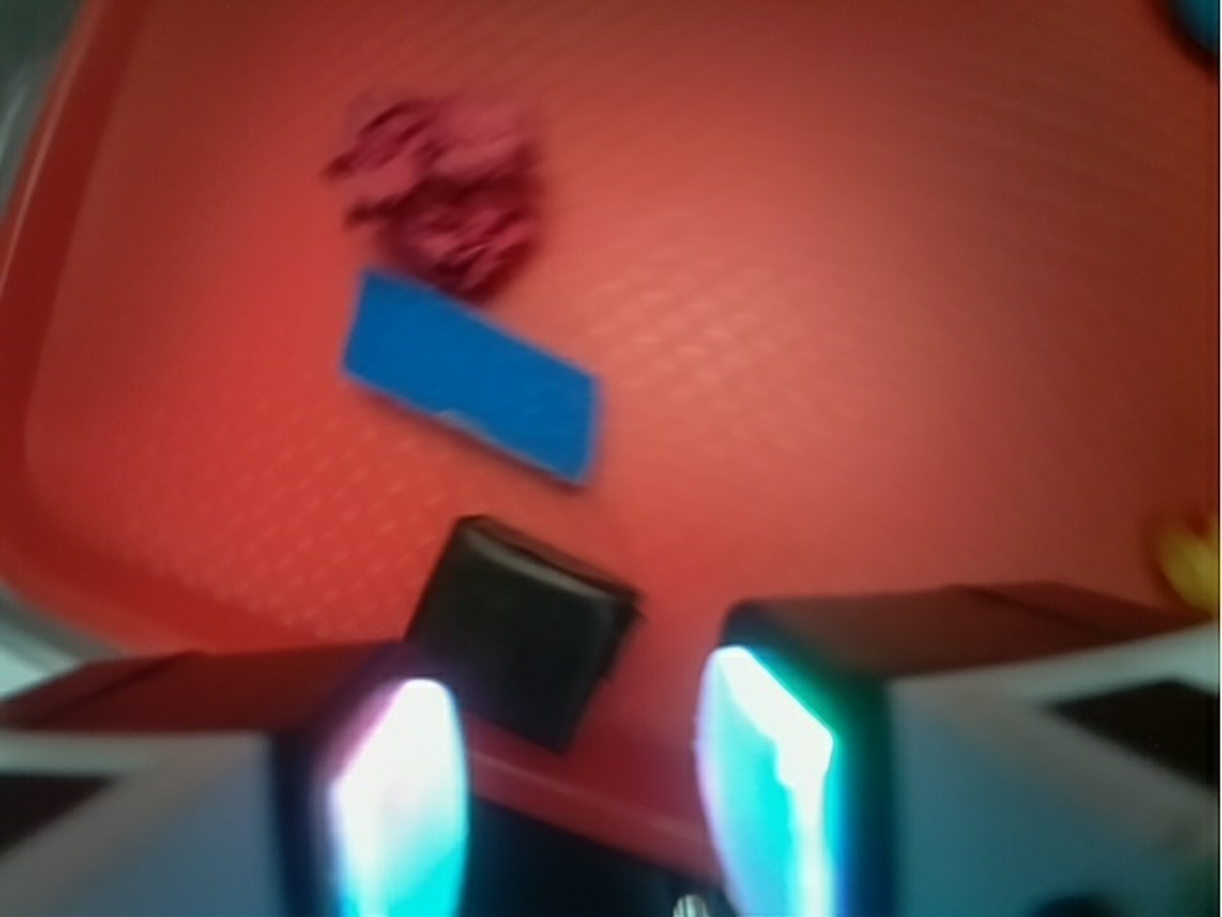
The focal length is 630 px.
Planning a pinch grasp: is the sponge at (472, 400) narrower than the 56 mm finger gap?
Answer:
yes
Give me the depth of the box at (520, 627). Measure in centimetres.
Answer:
14.3
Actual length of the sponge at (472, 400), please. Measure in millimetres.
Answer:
65
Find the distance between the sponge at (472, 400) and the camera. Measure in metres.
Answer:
0.145
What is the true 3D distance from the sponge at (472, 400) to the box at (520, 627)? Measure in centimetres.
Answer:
5.3
